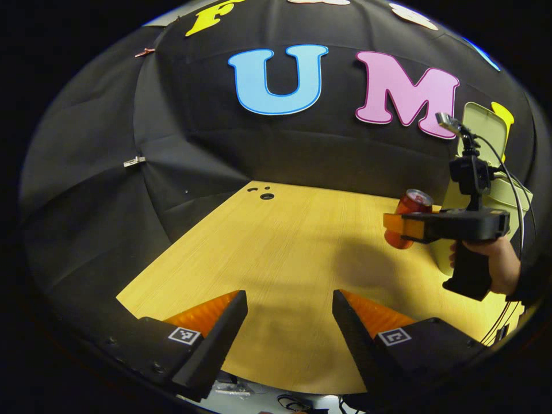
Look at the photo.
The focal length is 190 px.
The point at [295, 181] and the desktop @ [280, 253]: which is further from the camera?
The point at [295, 181]
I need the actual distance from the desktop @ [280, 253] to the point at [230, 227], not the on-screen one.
19.1 centimetres
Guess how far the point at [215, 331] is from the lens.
8.3 centimetres
